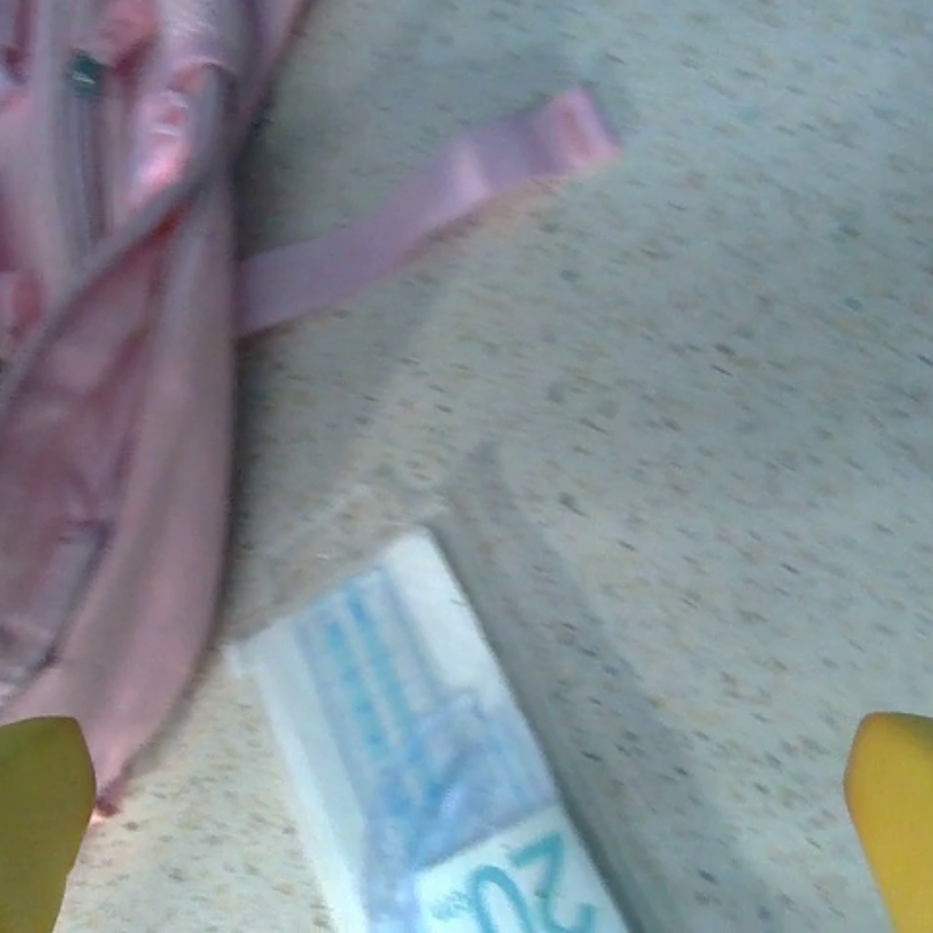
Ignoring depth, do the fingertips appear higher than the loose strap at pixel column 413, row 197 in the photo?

no

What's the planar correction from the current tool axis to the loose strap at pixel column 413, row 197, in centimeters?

left by 1.6 centimeters; up by 4.3 centimeters

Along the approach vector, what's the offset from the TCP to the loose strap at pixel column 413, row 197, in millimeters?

197 millimeters

